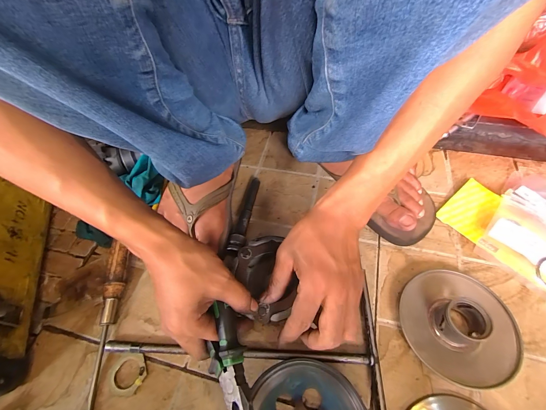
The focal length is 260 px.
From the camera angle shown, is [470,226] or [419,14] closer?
[419,14]

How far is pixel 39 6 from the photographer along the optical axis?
12.1 cm

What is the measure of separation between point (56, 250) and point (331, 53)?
44.9 centimetres

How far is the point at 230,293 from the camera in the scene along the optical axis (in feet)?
0.83

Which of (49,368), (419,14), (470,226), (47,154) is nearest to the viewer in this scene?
(419,14)

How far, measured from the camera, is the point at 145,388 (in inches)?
11.21

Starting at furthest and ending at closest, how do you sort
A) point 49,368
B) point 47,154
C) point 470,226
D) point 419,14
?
point 470,226, point 49,368, point 47,154, point 419,14

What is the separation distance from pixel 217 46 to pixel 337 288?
0.26 m

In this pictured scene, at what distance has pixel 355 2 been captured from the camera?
0.389 ft

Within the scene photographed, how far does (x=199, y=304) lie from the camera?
238mm

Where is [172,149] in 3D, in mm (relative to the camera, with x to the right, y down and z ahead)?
(-85, -47, 222)

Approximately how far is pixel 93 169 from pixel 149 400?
0.25m

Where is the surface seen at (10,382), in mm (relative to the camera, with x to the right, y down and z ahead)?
(-280, 189, 279)

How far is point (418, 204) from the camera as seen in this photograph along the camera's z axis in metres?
0.35

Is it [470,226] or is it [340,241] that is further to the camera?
[470,226]

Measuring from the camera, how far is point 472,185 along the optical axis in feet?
1.27

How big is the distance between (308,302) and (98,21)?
0.25 metres

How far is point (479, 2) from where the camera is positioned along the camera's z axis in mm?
101

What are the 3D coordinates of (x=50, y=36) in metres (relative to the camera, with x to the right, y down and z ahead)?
(-0.116, -0.088, 0.137)

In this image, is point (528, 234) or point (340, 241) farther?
point (528, 234)

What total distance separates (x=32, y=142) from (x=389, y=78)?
0.27m

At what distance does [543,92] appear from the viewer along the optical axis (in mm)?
426

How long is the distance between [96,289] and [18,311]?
0.08 meters
